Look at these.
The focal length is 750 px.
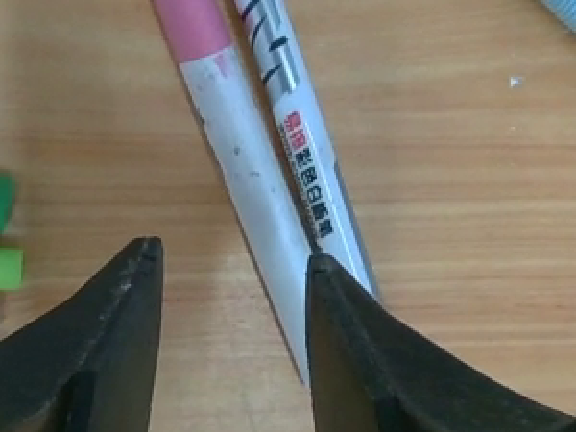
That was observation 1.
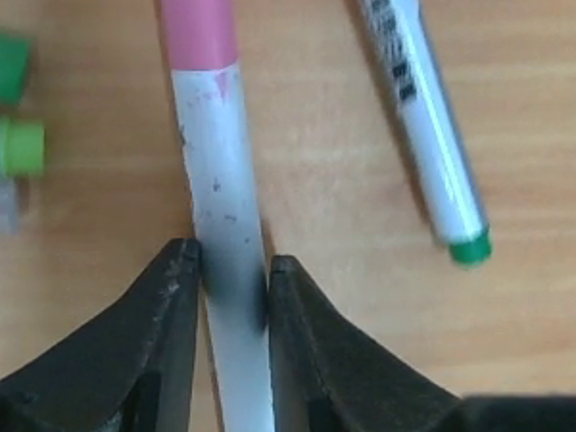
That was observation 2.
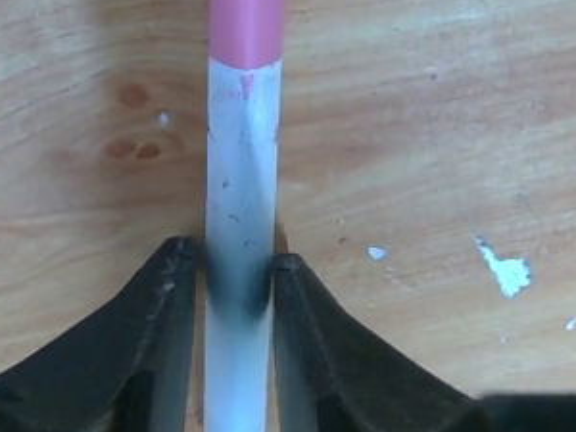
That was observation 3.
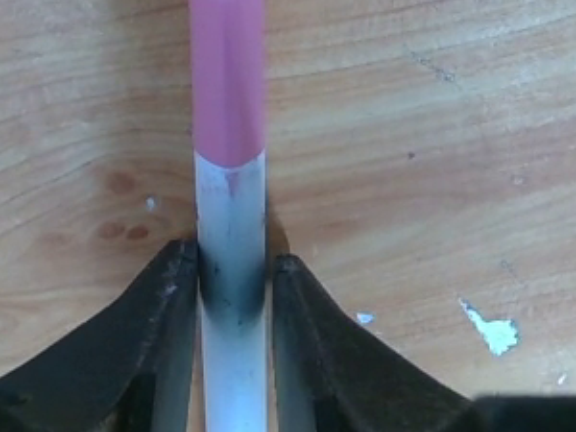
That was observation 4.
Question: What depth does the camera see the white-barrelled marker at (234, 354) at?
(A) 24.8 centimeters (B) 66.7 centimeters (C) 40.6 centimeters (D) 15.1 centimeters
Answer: (D)

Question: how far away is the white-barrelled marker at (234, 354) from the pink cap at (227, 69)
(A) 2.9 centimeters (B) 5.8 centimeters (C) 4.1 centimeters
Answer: (B)

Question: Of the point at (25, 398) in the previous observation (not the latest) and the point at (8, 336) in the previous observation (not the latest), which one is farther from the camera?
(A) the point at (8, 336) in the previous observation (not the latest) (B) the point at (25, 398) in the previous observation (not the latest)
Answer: (A)

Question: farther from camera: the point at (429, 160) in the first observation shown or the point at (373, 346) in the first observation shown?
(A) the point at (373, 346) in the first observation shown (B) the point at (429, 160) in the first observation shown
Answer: (B)

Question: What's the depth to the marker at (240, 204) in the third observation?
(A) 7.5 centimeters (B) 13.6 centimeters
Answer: (B)

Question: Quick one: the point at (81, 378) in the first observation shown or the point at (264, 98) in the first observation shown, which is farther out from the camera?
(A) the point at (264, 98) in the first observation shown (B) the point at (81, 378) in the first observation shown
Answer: (A)

